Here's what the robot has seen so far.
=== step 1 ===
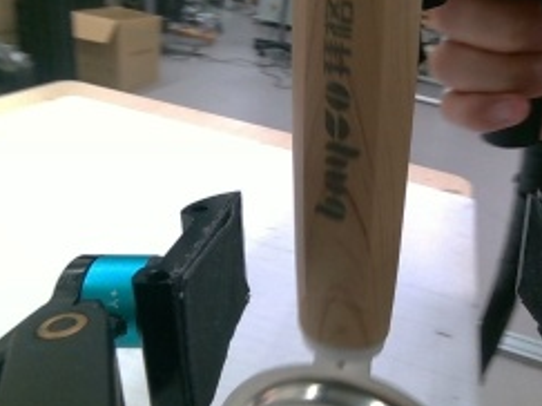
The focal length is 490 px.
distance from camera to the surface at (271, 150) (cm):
56
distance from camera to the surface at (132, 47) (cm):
262
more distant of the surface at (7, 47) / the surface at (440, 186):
surface at (7, 47)
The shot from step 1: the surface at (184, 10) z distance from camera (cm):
385
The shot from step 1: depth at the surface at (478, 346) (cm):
30
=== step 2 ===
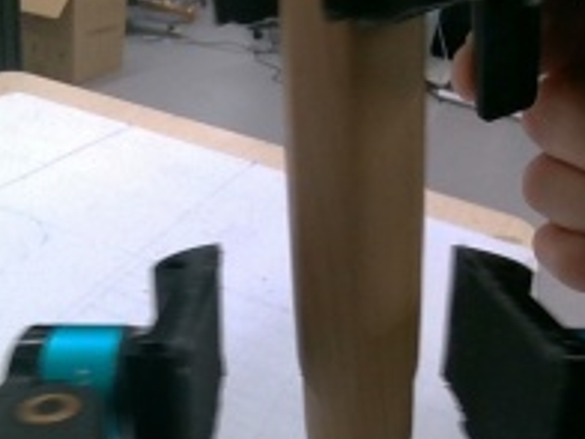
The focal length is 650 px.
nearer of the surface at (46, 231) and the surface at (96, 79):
surface at (46, 231)
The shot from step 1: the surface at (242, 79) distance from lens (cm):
318
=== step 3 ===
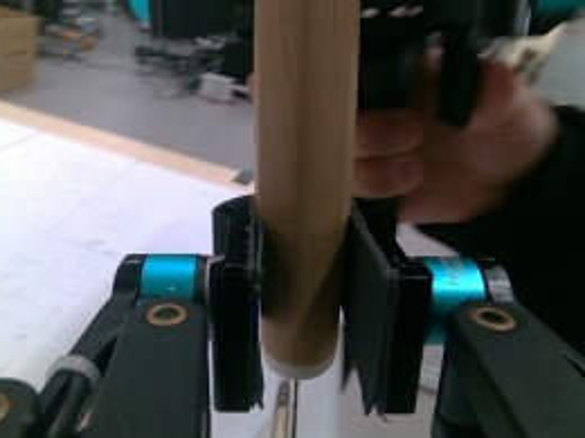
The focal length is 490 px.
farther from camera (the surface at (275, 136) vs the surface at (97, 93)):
surface at (97, 93)
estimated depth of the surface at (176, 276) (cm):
8
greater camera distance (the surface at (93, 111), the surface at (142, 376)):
surface at (93, 111)
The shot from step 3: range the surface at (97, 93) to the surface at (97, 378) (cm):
300
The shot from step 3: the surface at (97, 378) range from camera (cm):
7
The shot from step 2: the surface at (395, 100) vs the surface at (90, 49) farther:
surface at (90, 49)
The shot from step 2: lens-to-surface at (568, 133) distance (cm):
15
